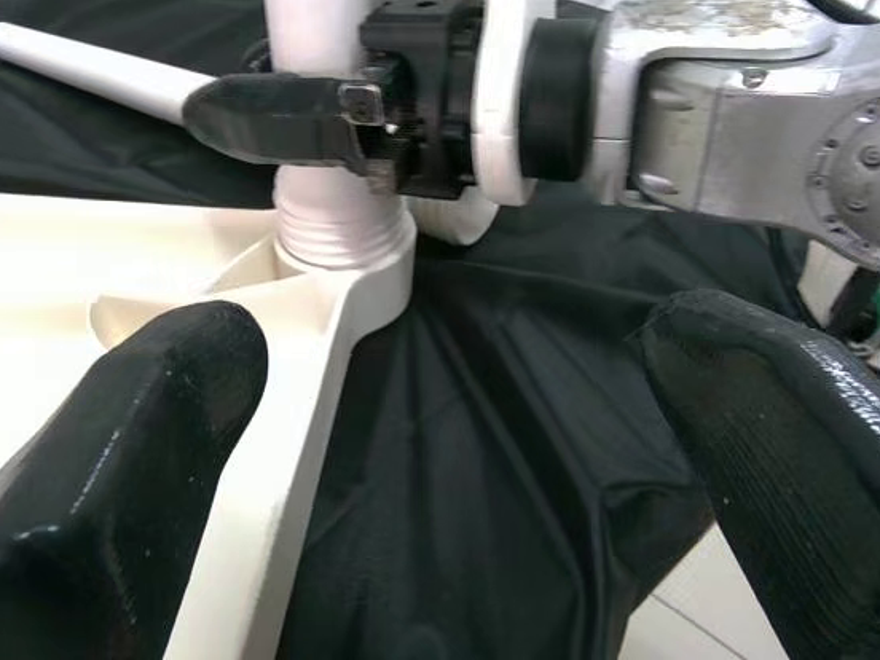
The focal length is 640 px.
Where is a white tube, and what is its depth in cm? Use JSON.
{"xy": [149, 86], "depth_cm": 29.6}
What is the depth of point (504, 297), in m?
0.252
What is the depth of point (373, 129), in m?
0.175
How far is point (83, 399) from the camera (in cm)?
6.6
